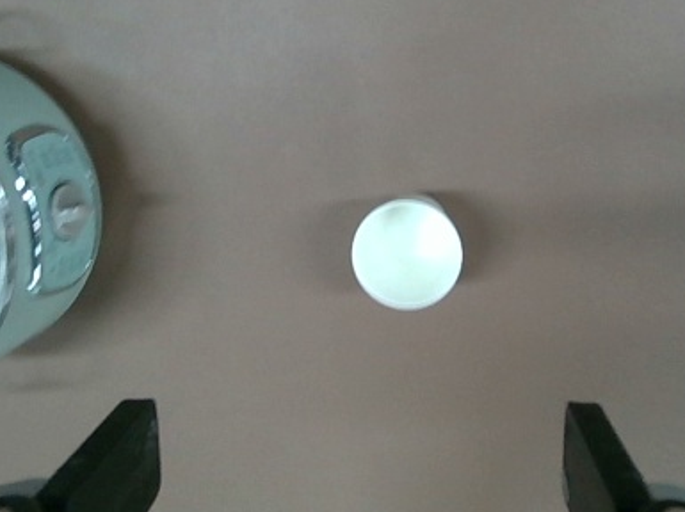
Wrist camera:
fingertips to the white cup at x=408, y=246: 0.332 m
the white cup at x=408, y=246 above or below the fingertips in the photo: above
